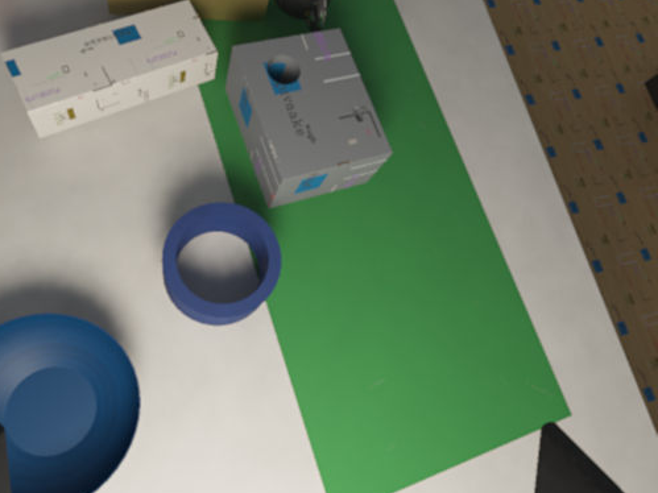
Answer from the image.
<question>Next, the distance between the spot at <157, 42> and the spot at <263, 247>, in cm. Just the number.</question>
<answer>21.2</answer>
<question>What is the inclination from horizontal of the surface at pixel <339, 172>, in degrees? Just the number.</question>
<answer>89</answer>
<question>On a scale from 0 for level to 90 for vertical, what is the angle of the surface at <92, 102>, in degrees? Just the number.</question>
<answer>90</answer>
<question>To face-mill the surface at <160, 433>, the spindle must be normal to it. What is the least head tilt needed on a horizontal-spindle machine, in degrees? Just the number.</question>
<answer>90</answer>
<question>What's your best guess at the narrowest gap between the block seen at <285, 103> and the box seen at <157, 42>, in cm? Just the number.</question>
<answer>1.5</answer>
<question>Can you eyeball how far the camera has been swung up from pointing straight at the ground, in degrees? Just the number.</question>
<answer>23</answer>
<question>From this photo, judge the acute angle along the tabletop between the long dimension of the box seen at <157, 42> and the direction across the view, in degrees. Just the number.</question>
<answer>30</answer>
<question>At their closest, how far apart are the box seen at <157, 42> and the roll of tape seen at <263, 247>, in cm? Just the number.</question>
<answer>13.2</answer>
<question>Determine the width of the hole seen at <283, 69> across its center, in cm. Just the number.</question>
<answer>3.1</answer>
